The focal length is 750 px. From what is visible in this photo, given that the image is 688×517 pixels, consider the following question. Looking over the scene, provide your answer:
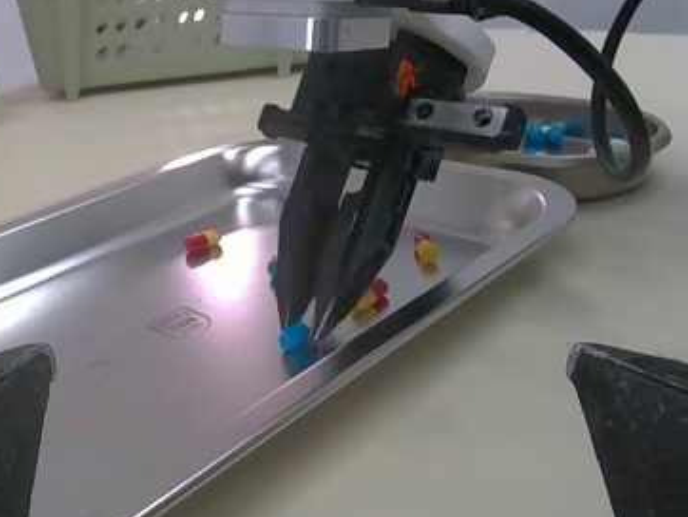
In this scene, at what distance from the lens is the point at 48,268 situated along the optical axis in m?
0.348

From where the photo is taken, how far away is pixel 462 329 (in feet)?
0.878

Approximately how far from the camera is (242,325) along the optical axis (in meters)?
0.288

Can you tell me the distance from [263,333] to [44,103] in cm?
57.2

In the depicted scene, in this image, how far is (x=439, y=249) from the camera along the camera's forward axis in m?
0.332

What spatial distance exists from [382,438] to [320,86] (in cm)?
11.8

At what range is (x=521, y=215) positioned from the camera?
12.70 inches

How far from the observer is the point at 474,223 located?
1.109 feet

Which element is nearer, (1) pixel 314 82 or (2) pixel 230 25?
(2) pixel 230 25

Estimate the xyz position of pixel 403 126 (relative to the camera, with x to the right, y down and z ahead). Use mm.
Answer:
(19, -43, 250)

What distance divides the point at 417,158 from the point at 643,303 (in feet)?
0.318

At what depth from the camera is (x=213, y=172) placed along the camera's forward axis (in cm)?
42.1

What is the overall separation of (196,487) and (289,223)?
0.361 ft

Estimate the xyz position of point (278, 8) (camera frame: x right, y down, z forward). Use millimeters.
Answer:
(-18, -67, 205)

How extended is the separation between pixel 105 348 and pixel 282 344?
7.0 cm

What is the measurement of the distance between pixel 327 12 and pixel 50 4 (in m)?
0.593

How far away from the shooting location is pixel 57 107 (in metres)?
0.717

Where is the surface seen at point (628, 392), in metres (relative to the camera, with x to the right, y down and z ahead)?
(0.034, 0.016, 0.093)

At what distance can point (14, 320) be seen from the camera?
1.001 ft

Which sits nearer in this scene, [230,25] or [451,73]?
[230,25]
